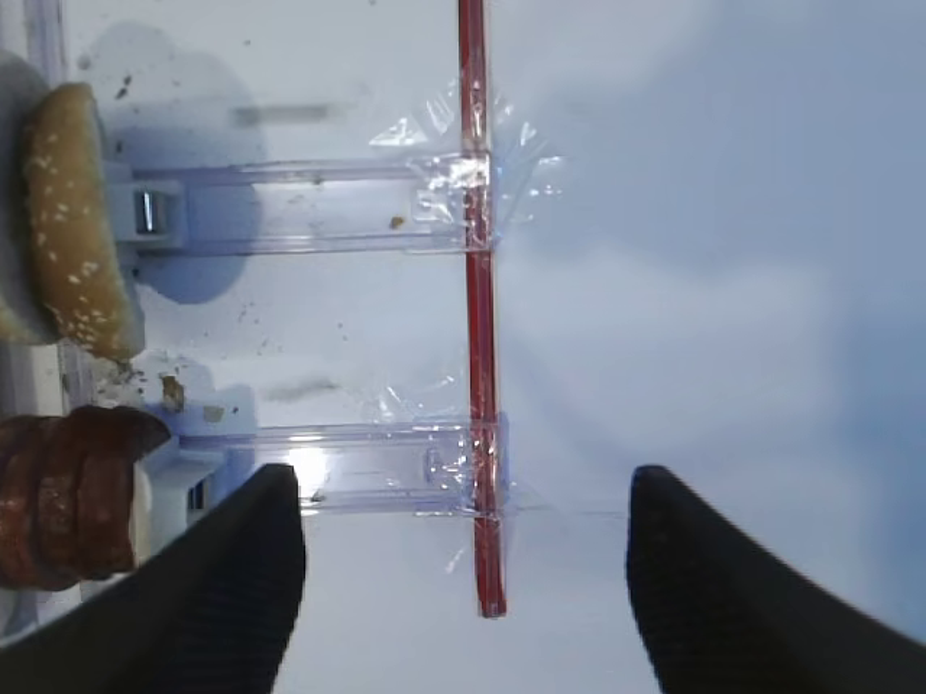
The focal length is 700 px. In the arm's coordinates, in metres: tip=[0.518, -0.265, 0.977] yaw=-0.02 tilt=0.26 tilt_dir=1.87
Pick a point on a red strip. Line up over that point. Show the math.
Red strip: pixel (478, 288)
Spot straight below the gripper: (497, 353)
Error right in the image: about -0.009 m
Error up in the image: about 0.026 m
Image right, in the arm's axes = (cos(yaw), sin(yaw)) = (cos(-0.02), sin(-0.02)) = (1.000, -0.020)
Image up, in the arm's axes = (-sin(yaw), cos(yaw)) = (0.020, 1.000)
Move = error right * image right + error up * image up = -0.009 * (1.000, -0.020) + 0.026 * (0.020, 1.000) = (-0.008, 0.026) m
New position = tip + move = (0.518, -0.265) + (-0.008, 0.026) = (0.510, -0.239) m
Distance to move = sqrt((-0.008)^2 + 0.026^2) = 0.027 m
Already lined up (within 0.02 m)? 0.027 >= 0.02, so no
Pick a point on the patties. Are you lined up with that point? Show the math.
Patties: pixel (64, 492)
Spot straight below the gripper: (497, 353)
Error right in the image: about -0.140 m
Error up in the image: about -0.038 m
Image right, in the arm's axes = (cos(yaw), sin(yaw)) = (cos(-0.02), sin(-0.02)) = (1.000, -0.020)
Image up, in the arm's axes = (-sin(yaw), cos(yaw)) = (0.020, 1.000)
Move = error right * image right + error up * image up = -0.140 * (1.000, -0.020) + (-0.038) * (0.020, 1.000) = (-0.141, -0.035) m
New position = tip + move = (0.518, -0.265) + (-0.141, -0.035) = (0.377, -0.300) m
Distance to move = sqrt((-0.141)^2 + (-0.035)^2) = 0.145 m
Lined up (within 0.02 m)? 0.145 >= 0.02, so no
